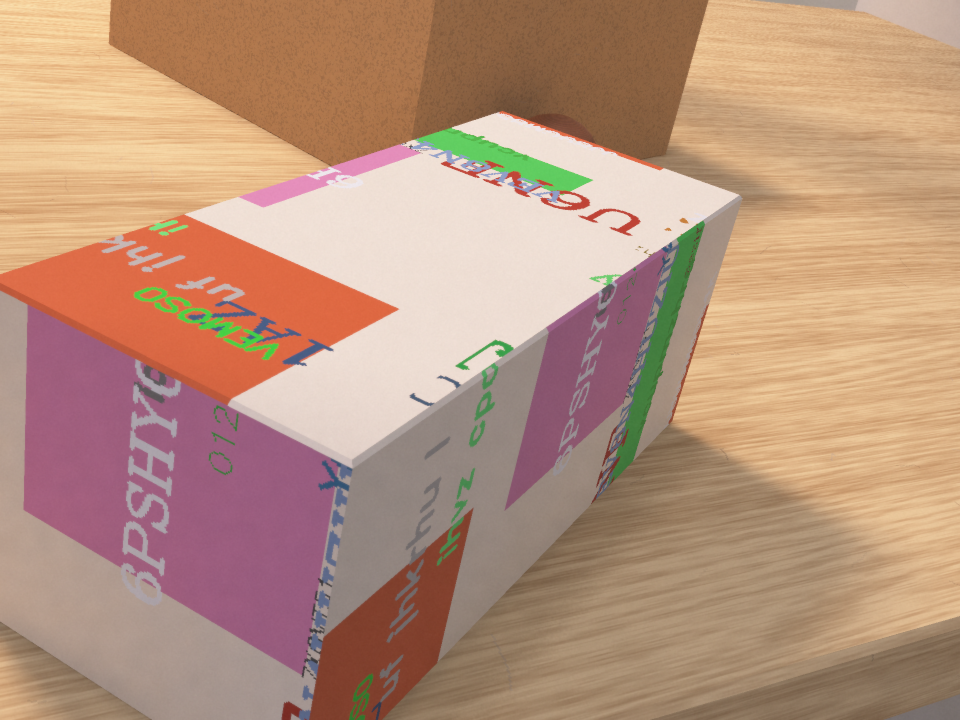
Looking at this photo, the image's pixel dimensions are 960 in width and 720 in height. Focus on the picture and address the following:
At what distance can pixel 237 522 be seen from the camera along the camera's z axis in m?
0.183

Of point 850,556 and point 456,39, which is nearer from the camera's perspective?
point 850,556

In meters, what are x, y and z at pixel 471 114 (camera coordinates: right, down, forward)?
(-0.003, -0.096, 0.463)

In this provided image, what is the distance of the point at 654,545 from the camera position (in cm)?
29.0

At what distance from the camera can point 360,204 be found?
0.254 metres

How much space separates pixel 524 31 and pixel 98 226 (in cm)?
18.2

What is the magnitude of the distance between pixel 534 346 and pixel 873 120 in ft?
1.959

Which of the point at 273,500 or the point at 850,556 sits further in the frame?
the point at 850,556

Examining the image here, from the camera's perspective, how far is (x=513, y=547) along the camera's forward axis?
0.253 m

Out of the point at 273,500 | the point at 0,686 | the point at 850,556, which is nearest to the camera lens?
the point at 273,500

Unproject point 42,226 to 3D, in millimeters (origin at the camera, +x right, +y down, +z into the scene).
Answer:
(-140, -43, 379)

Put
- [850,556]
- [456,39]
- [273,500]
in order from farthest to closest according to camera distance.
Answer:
1. [456,39]
2. [850,556]
3. [273,500]

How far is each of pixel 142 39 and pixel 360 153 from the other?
0.151 meters

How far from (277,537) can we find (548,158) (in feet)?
0.520

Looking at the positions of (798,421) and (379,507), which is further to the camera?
(798,421)

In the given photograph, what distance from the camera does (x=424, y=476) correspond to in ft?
0.631

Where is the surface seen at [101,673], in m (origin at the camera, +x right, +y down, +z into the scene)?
(-0.068, 0.056, 0.214)

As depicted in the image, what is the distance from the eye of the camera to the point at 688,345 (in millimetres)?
325

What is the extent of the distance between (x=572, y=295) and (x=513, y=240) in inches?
1.02

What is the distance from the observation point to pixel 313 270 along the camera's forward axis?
0.220m

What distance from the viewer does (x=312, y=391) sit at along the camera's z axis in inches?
7.17

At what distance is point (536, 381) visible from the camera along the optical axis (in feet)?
0.733

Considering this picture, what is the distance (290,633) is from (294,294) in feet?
0.196
